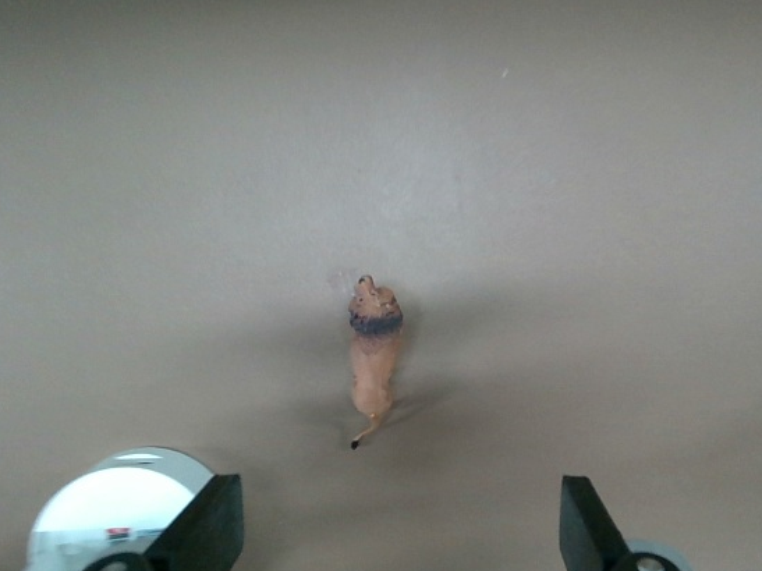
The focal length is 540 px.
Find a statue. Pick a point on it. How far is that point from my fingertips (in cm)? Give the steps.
Where the fingertips would meet: pixel (403, 488), depth ~ 16.4 cm
Statue: pixel (374, 360), depth ~ 33.6 cm
Ahead = object depth - fingertip depth = 33.6 - 16.4 = 17.2 cm
Right of the fingertips ~ -2.9 cm
Down from the fingertips ~ -1.5 cm
Total distance = sqrt(ahead**2 + right**2 + down**2) = sqrt(17.2**2 + (-2.9)**2 + (-1.5)**2) = 17.5 cm
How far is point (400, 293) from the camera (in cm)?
38.8
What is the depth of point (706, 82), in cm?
39.4
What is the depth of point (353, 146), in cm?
37.7
